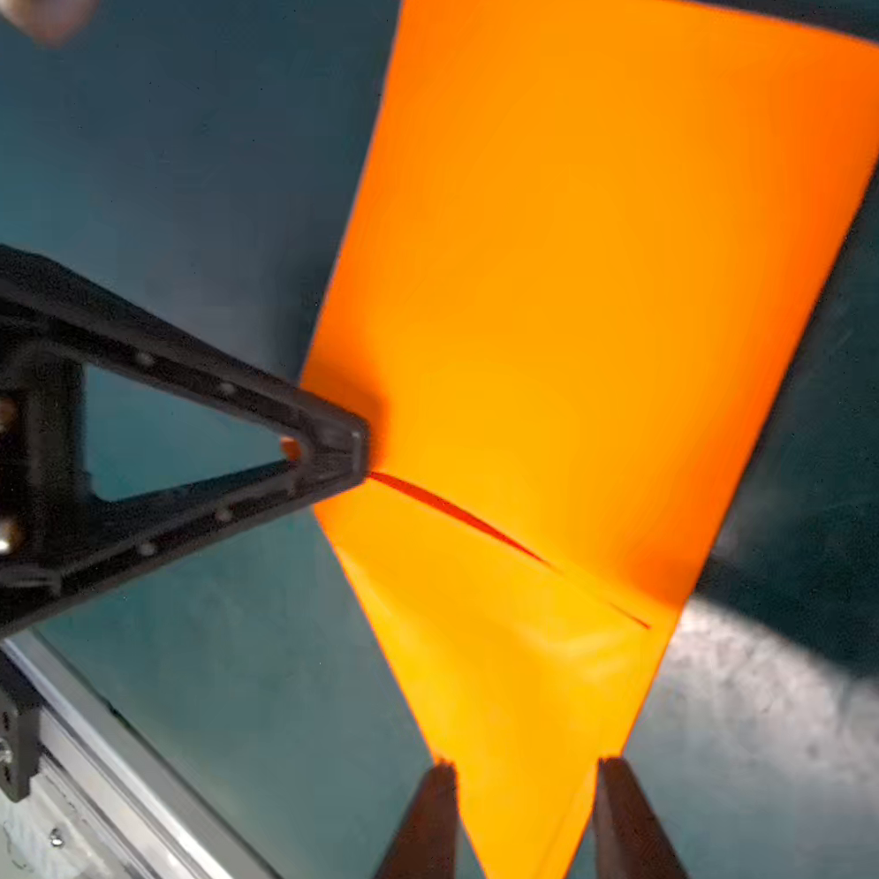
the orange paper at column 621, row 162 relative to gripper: right by 0.02 meters; up by 0.08 meters; forward by 0.06 meters
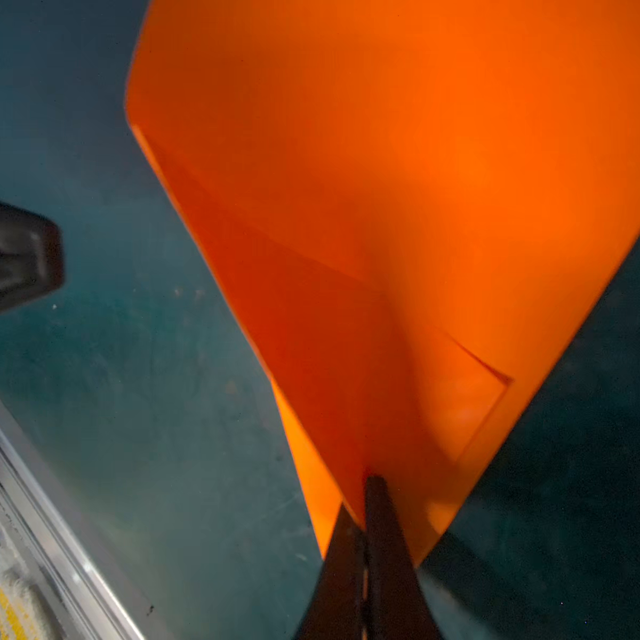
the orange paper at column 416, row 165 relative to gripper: right by 0.01 meters; up by 0.08 meters; forward by 0.01 meters
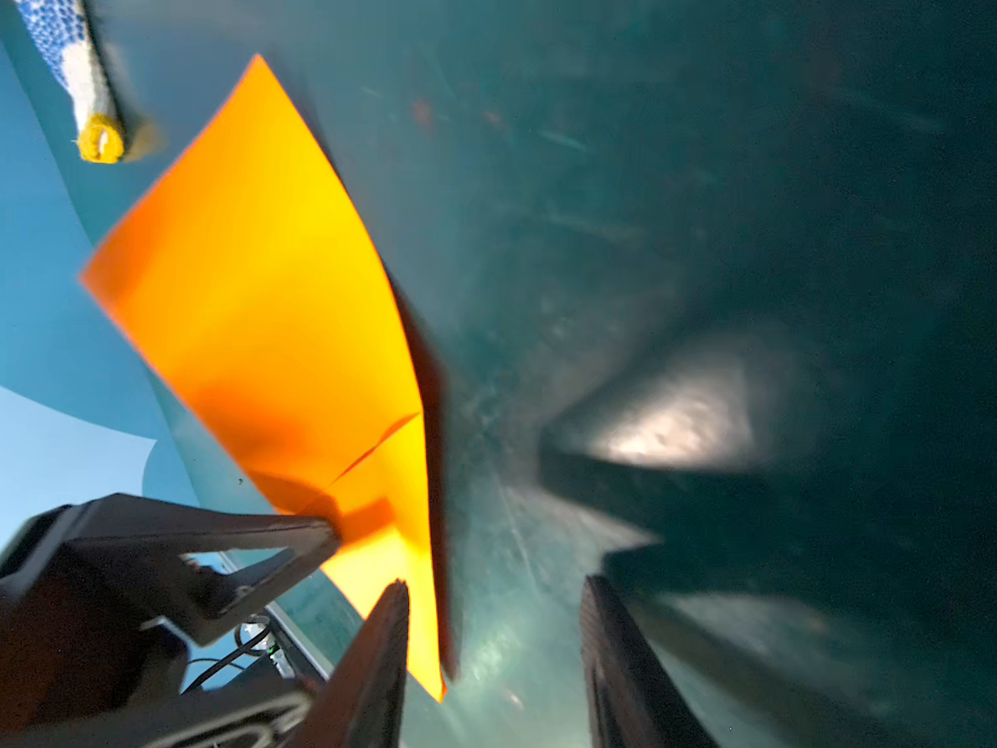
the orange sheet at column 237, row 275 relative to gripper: left by 0.08 meters; up by 0.05 meters; forward by 0.08 meters
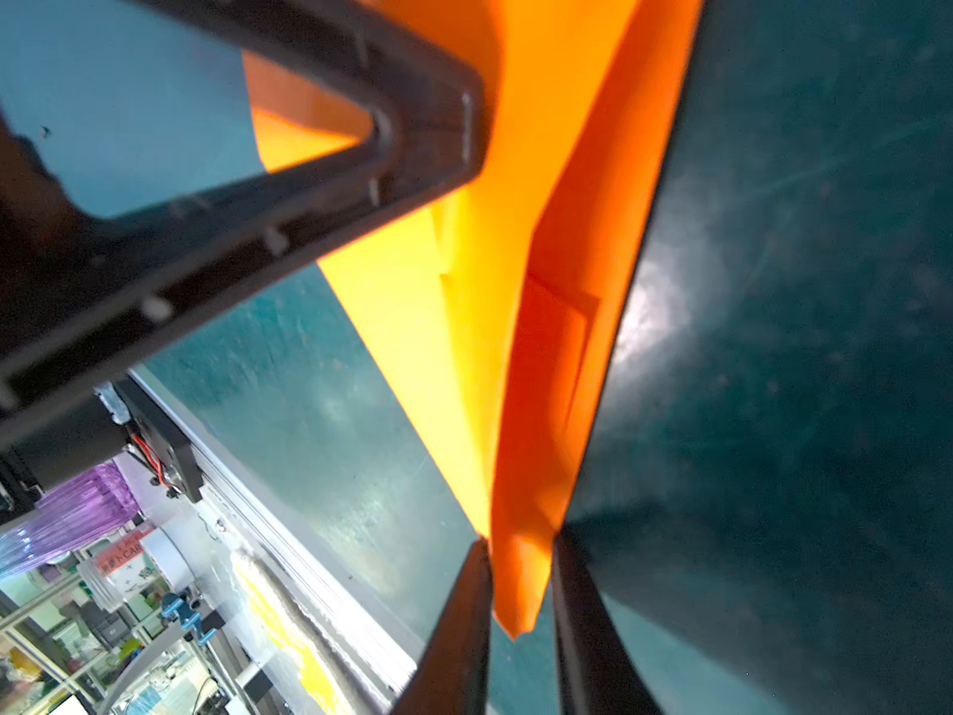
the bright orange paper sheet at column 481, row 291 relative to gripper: left by 0.01 meters; up by 0.06 meters; forward by 0.01 meters
